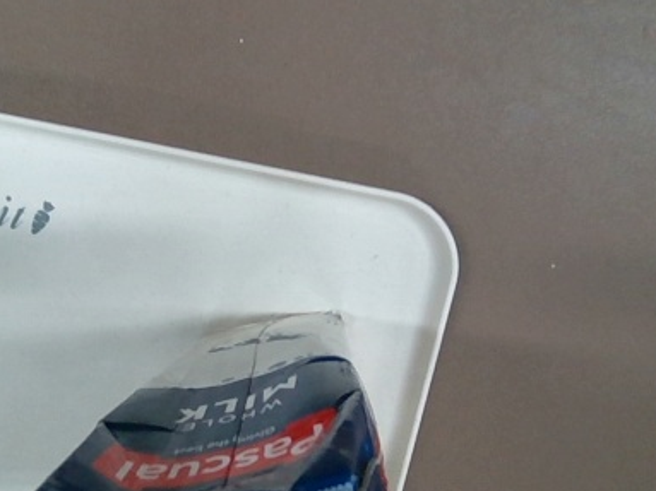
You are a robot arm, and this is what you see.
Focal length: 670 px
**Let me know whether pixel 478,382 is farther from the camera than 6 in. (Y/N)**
Y

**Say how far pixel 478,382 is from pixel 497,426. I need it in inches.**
around 0.9 in

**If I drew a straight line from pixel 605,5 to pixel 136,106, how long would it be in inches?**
around 8.1 in

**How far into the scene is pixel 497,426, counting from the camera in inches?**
around 12.5 in

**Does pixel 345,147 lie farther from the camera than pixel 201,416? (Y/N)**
Y

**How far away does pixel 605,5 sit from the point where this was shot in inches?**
around 11.6 in

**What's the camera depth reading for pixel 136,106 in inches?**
around 11.6 in

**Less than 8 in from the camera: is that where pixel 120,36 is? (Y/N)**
N

